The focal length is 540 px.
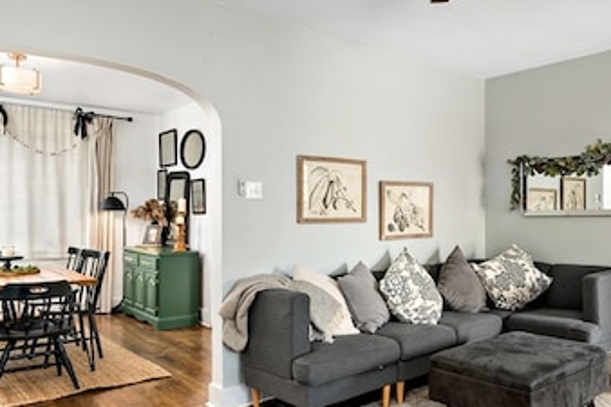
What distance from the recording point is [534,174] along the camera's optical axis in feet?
16.0

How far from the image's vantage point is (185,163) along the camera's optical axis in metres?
6.88

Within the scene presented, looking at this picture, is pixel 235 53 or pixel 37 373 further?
pixel 37 373

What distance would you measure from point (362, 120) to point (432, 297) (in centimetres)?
159

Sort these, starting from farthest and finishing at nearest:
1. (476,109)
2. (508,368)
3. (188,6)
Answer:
1. (476,109)
2. (188,6)
3. (508,368)

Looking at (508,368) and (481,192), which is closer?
(508,368)

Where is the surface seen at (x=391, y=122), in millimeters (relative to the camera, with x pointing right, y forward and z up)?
(778, 4723, 718)

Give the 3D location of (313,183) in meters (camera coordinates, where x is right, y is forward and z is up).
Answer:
(0.09, 4.20, 0.15)

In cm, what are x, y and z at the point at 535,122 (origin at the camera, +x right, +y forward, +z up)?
(222, 490, 79)

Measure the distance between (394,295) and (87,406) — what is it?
7.21ft

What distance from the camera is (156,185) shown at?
299 inches

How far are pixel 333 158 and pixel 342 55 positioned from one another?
846 mm

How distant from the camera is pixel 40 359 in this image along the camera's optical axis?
5.21 metres

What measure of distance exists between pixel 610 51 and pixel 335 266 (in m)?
2.98

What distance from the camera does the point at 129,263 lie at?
23.3 ft

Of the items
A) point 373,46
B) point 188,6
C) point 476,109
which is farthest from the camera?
point 476,109

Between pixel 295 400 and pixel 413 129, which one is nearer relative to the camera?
pixel 295 400

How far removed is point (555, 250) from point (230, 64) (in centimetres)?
324

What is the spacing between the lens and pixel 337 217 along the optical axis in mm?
4311

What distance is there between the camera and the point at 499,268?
4433 millimetres

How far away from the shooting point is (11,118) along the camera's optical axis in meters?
6.95

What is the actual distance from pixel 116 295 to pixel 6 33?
15.7ft

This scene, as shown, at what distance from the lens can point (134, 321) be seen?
6.76m
